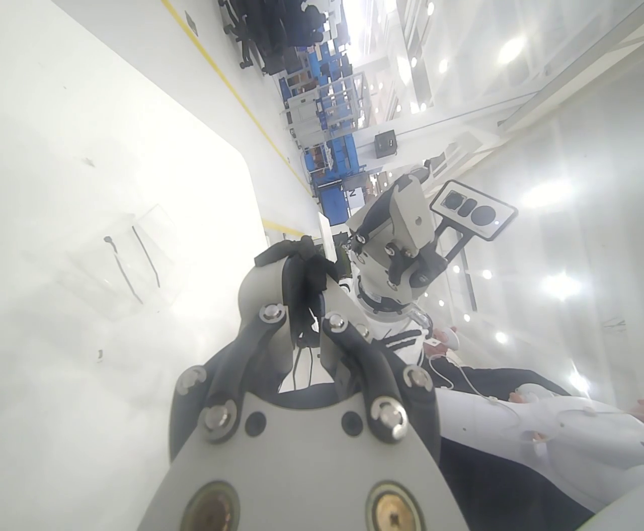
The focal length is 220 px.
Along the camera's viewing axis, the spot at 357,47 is 4.98m out.
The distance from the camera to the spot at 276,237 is 2.88m.
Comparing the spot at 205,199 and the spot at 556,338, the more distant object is the spot at 556,338.
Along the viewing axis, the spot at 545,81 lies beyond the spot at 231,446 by 3.38m.
